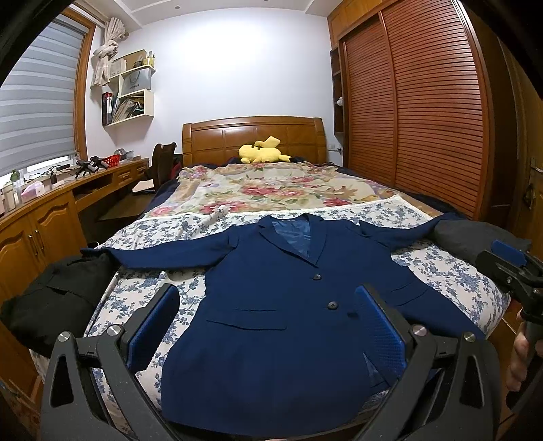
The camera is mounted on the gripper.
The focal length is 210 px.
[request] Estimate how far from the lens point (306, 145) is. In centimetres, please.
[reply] 197.6 centimetres
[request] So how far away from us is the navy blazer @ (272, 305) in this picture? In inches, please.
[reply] 13.2 inches
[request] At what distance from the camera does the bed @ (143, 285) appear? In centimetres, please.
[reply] 38.8 centimetres
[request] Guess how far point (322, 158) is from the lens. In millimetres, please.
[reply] 2041 millimetres
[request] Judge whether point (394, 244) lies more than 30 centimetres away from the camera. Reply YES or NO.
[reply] YES
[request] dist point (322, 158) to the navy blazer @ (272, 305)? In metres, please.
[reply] 1.990 metres
